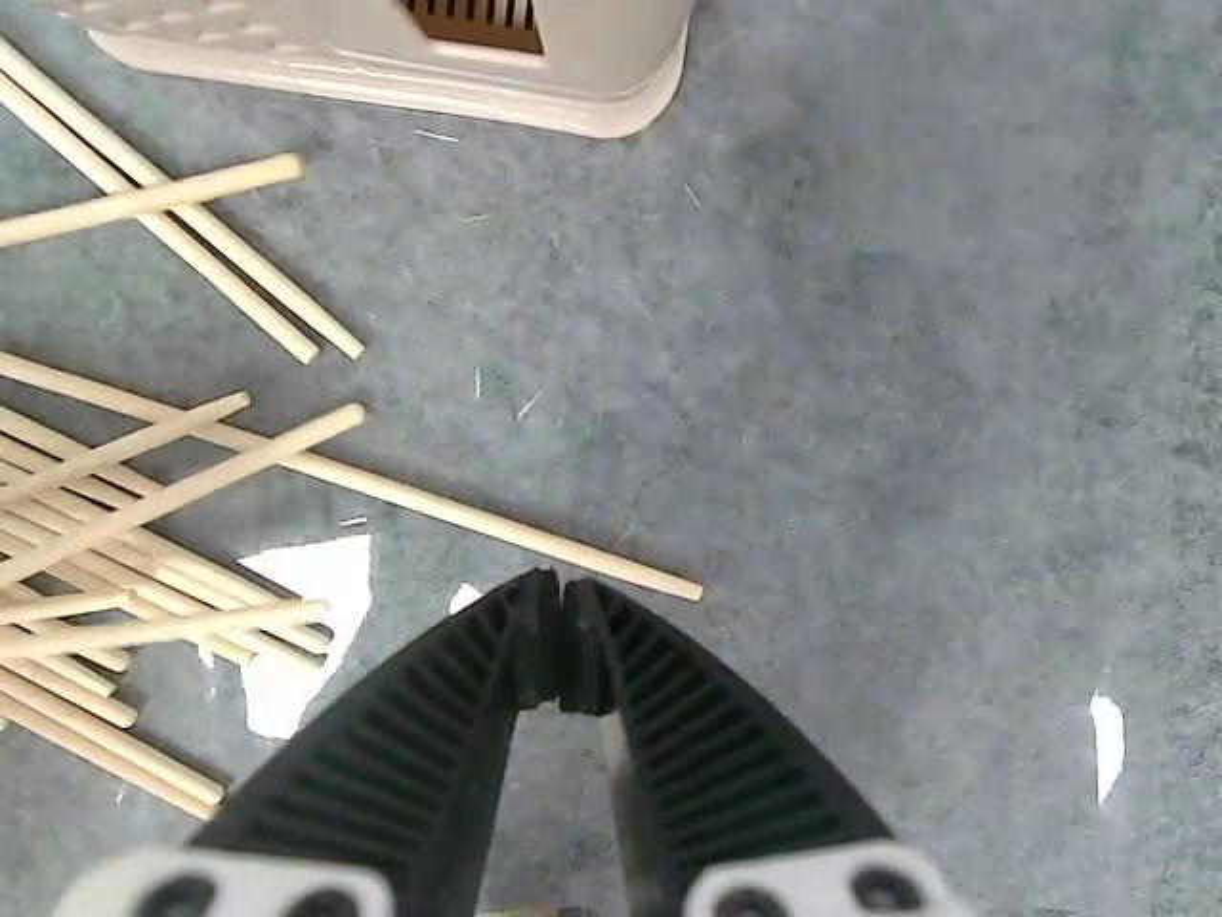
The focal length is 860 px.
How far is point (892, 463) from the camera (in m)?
0.236
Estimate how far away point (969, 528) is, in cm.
24.0
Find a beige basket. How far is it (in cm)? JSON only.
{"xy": [592, 67], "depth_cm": 16.1}
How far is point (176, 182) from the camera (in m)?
0.213
